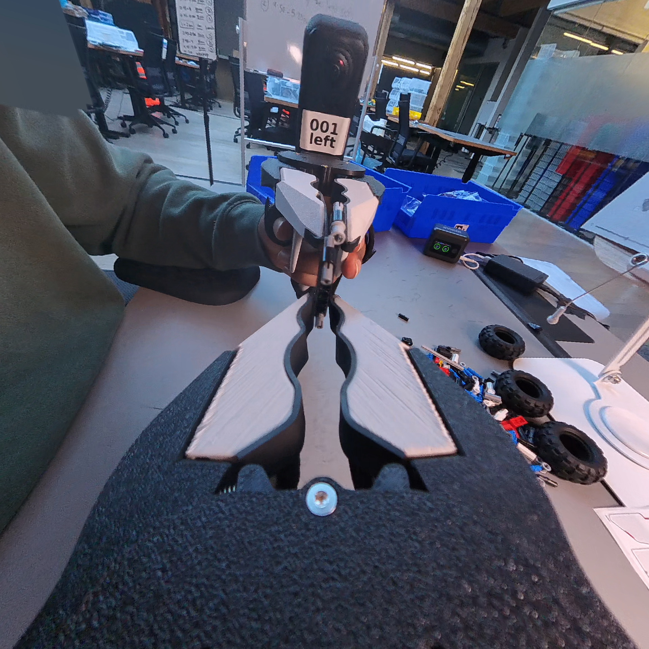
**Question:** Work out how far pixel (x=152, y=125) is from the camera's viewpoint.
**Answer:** 3.839 m

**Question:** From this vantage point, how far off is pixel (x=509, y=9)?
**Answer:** 4.845 m

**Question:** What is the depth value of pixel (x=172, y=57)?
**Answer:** 3.826 m

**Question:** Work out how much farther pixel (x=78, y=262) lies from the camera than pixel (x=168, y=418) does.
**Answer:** 0.190 m

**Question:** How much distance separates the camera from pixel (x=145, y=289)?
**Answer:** 0.352 m

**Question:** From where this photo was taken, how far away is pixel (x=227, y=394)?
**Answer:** 0.078 m

